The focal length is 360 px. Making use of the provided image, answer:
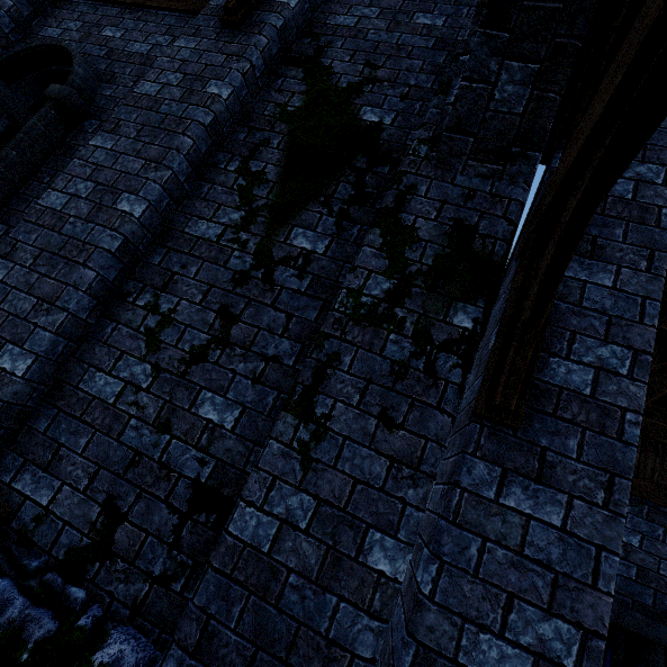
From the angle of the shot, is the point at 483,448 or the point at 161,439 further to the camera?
the point at 161,439

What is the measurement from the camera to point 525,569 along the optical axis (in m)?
1.74

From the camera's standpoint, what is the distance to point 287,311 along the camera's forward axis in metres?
2.83

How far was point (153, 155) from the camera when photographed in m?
3.30

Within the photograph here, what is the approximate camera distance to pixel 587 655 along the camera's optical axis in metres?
1.59

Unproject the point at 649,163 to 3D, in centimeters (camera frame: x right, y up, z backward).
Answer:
(227, 121, -258)

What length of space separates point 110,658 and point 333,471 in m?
1.57

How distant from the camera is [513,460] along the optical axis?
194cm

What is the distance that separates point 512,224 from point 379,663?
301 cm

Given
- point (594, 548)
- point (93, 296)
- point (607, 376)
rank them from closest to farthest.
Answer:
point (594, 548), point (607, 376), point (93, 296)

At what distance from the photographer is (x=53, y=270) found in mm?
2914

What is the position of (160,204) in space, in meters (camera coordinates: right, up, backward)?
(-1.54, 1.14, -3.25)

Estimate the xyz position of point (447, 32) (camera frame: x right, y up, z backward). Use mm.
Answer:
(1215, 3209, -3904)

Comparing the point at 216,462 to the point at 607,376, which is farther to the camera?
the point at 216,462

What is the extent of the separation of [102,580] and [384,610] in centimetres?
177

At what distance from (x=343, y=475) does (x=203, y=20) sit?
4919mm

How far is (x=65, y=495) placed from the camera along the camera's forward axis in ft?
8.14

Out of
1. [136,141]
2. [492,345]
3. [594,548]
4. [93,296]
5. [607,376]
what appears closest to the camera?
[594,548]

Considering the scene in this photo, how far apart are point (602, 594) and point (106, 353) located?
3491 mm

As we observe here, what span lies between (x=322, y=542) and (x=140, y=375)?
6.07ft

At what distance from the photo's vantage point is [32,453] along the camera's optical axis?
264 cm

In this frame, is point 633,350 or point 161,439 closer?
point 633,350

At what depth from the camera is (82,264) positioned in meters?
2.90
